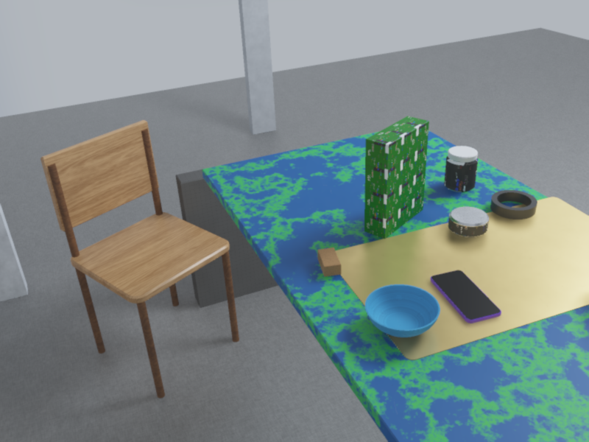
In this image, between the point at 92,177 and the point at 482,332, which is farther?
the point at 92,177

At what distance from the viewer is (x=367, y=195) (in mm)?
1296

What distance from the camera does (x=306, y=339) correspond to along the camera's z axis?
240.2 cm

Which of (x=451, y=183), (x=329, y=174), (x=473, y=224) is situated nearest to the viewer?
(x=473, y=224)

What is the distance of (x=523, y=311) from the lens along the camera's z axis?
108.1 centimetres

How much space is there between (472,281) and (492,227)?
0.23m

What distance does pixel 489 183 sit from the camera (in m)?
1.53

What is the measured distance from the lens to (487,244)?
1.28m

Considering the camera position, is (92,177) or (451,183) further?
(92,177)

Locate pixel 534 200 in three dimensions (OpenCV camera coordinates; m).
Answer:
(0.555, -0.049, 1.387)

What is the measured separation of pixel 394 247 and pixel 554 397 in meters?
0.47

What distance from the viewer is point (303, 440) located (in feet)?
6.48

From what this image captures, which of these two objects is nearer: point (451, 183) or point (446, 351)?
point (446, 351)

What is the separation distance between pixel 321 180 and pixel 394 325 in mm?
611

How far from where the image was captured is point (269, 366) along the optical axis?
7.487ft

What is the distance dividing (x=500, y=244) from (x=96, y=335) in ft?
5.46

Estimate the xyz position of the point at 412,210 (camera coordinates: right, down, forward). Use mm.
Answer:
(272, -25, 1376)

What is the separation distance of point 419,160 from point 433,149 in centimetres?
42.5

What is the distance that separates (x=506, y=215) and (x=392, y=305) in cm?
43.8

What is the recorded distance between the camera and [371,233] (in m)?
1.33

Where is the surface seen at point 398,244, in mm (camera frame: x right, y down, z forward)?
(225, 50, 1294)

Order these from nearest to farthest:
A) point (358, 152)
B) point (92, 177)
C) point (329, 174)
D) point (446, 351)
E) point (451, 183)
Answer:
point (446, 351)
point (451, 183)
point (329, 174)
point (358, 152)
point (92, 177)

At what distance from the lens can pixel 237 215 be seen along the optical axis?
1441mm
